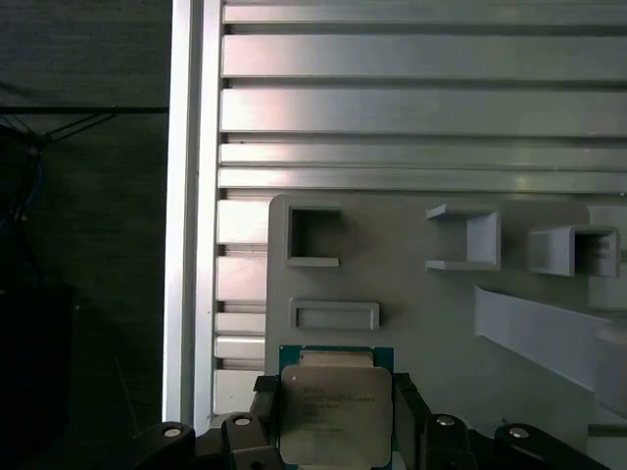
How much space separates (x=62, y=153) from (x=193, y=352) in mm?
1163

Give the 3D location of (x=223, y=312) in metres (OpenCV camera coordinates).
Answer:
(-0.062, 0.053, 0.277)

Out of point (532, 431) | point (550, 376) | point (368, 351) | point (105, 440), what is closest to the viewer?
point (532, 431)

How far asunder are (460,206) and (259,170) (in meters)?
0.137

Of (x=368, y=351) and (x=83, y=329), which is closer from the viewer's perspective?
(x=368, y=351)

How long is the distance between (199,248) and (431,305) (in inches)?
6.51

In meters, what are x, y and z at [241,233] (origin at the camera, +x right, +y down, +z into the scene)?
(-0.050, -0.004, 0.275)

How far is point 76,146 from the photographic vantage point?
116.3 cm

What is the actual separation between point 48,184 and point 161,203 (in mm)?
355

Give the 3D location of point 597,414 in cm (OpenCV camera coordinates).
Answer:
(19.6, 12.1, 26.4)

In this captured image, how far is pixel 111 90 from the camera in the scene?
116.7 cm

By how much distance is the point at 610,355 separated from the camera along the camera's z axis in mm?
130

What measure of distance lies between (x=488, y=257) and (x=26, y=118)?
1.296 meters

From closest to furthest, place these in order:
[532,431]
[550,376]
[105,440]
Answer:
1. [532,431]
2. [550,376]
3. [105,440]

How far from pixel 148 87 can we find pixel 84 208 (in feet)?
1.340

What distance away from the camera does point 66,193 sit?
1.156 m

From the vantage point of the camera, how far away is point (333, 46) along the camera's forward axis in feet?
0.907

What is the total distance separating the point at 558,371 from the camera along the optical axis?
0.564ft

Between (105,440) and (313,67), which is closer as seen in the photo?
(313,67)

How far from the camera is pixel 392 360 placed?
0.167 metres

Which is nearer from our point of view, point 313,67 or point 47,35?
point 313,67

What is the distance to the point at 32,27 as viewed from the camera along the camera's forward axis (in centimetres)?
118.7

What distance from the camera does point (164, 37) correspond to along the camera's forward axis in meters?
1.161
